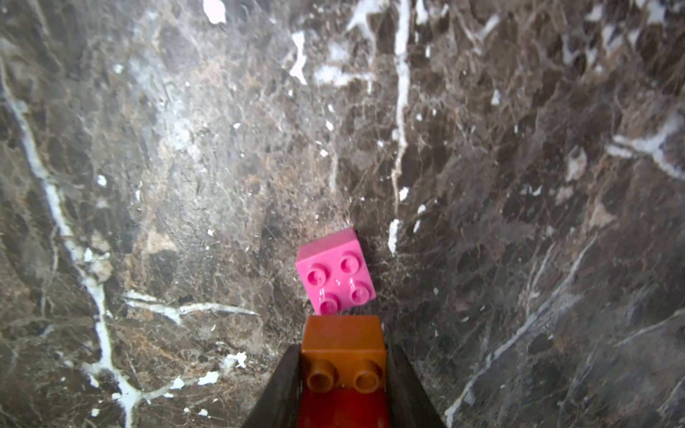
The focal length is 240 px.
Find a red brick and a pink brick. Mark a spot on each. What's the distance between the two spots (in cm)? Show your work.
Red brick: at (343, 411), depth ≈ 8.3 cm
Pink brick: at (335, 275), depth ≈ 11.6 cm
Offset across the image ≈ 3.6 cm
Depth offset = 11.6 - 8.3 = 3.3 cm
Straight-line distance = sqrt(offset across the image^2 + depth offset^2) = sqrt(3.6^2 + 3.3^2) = 4.9 cm
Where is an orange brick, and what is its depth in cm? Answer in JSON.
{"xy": [343, 346], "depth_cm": 8.7}
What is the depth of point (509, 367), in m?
0.167
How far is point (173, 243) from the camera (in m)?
0.127
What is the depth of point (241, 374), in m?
0.154
